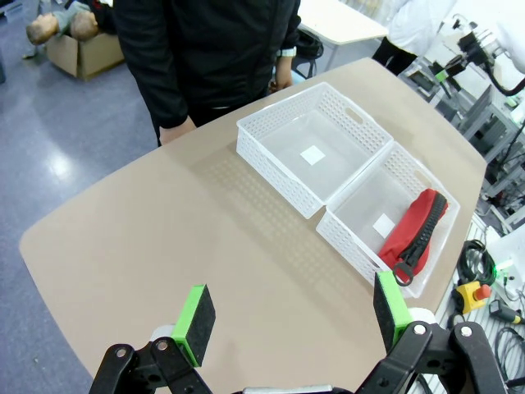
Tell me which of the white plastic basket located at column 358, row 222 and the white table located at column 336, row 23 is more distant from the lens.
The white table is more distant.

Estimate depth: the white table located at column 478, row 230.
About 84.8 centimeters from the camera.

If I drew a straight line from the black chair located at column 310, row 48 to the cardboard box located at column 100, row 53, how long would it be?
Close to 145.2 centimeters.

